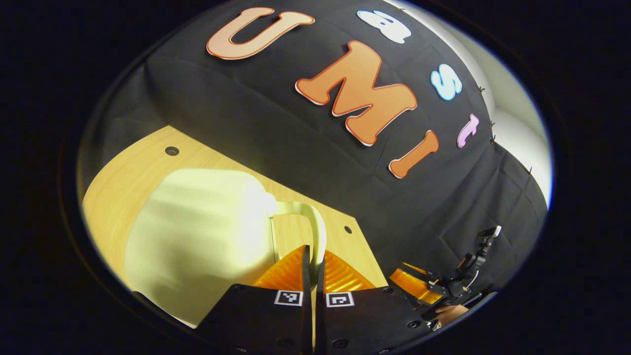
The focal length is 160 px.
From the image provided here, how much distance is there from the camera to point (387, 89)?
439 mm

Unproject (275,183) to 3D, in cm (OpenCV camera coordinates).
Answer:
(-17.5, 1.6, 69.3)

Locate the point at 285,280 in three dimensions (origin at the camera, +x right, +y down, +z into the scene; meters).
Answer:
(-0.019, 0.073, 0.081)

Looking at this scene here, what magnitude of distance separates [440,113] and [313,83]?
60.4cm

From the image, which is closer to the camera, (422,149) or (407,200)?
(422,149)

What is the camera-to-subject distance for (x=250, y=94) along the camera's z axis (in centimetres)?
42.3

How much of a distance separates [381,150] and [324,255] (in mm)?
624

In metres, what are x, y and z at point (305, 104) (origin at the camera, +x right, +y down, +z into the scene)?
(-0.032, -0.293, 0.478)

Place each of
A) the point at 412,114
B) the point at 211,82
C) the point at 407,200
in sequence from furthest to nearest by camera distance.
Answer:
1. the point at 407,200
2. the point at 412,114
3. the point at 211,82

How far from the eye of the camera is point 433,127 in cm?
55.2

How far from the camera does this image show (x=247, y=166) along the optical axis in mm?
629

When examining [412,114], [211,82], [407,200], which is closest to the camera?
[211,82]

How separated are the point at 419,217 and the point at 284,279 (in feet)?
4.01

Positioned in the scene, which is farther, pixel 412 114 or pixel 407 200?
pixel 407 200

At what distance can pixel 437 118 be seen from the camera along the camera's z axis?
0.52 meters

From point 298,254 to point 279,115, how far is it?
1.671ft

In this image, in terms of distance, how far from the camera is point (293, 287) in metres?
0.07

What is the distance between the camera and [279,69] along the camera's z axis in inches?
14.85

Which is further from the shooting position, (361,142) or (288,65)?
(361,142)

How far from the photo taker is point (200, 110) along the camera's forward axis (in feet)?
1.37

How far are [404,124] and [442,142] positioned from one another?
1.015 ft

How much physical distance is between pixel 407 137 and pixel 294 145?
0.49 m

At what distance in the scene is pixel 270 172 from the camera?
2.153ft
